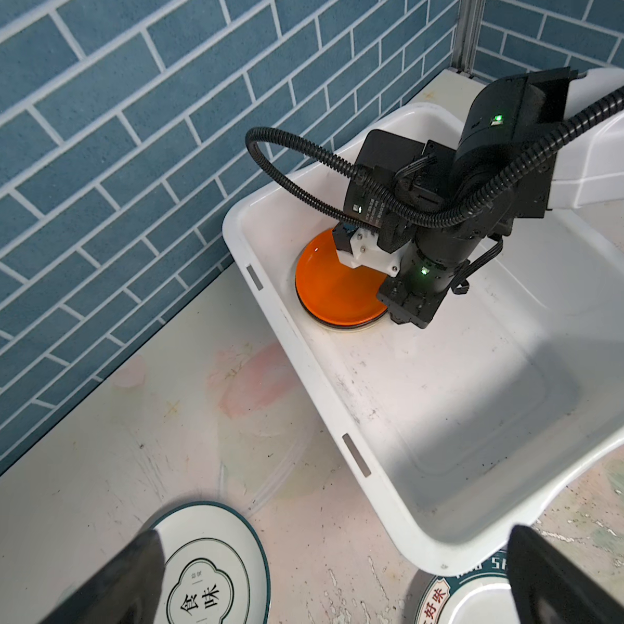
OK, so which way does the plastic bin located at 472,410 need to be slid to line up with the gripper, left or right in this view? left
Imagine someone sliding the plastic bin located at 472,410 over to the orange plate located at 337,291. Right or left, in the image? left
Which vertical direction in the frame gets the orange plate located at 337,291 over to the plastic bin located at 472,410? down
